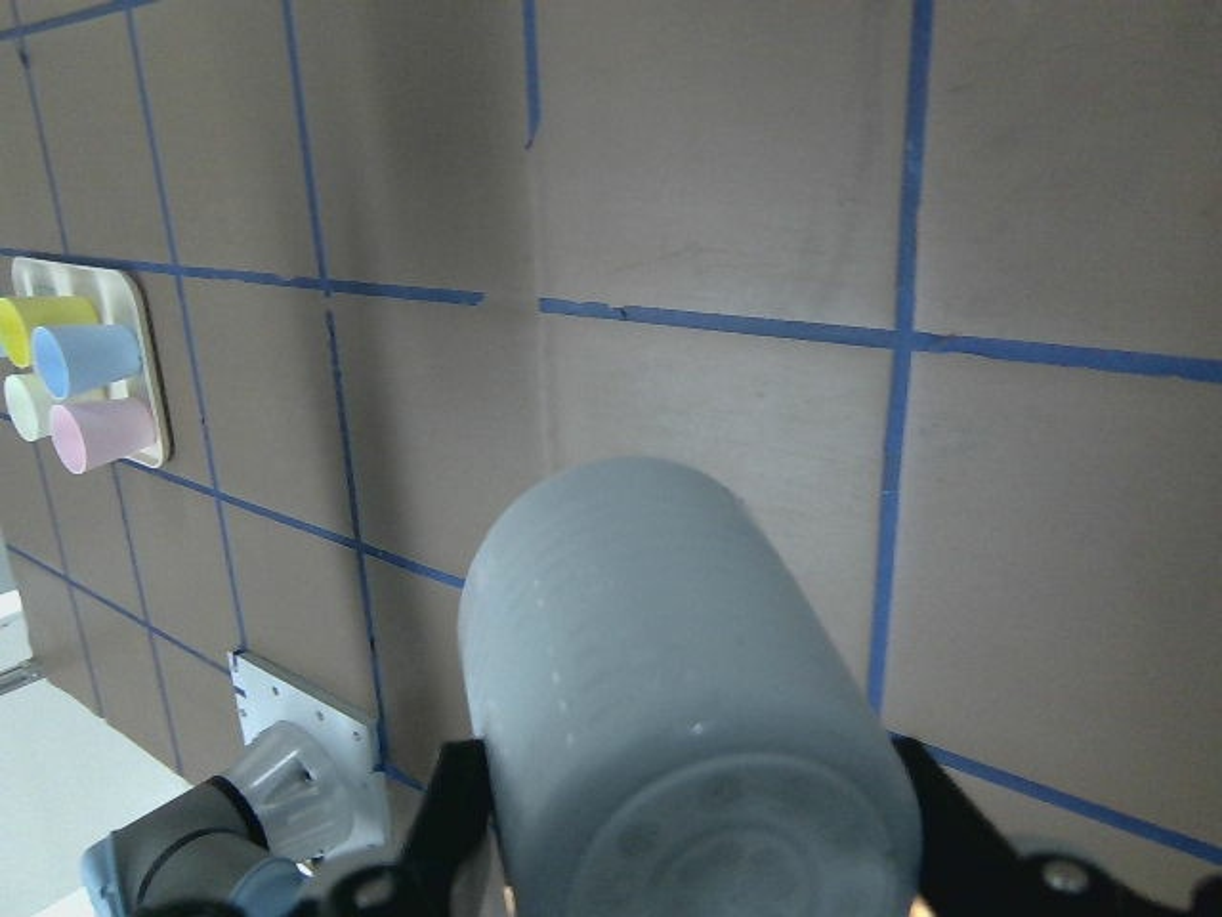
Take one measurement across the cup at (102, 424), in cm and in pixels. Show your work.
Physical size ≈ 6.6 cm
Endpoints: (101, 402), (106, 463)
Apparent size = √((106 - 101)² + (463 - 402)²) = 61 px
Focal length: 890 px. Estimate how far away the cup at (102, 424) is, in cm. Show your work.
Distance = focal length × physical size / apparent size = 890 × 6.6 / 61 = 96.3 cm
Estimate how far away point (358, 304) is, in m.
0.722
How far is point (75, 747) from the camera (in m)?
1.412
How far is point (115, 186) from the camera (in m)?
0.903
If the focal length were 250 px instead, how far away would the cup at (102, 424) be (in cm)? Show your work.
Distance = focal length × physical size / apparent size = 250 × 6.6 / 61 = 27.0 cm
